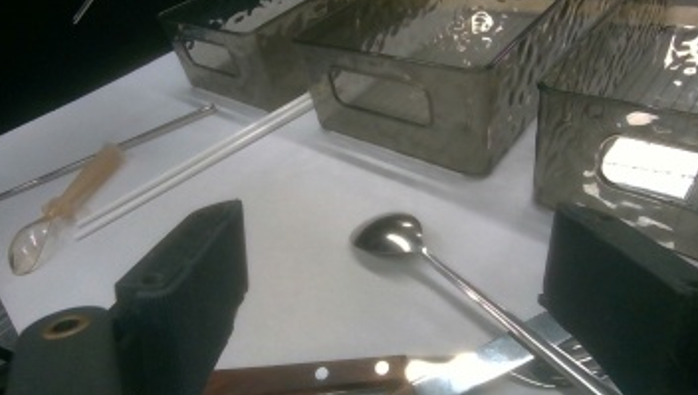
Work out how far pixel (102, 324) is from pixel (451, 348). Measure in cm. Just the number.
=> 16.4
does pixel (102, 324) sit further than 11 centimetres away from the lens
Reply YES or NO.
=> NO
Tell me the distance from the viewpoint to pixel (149, 135). Measure in cm. Just the number.
=> 40.9
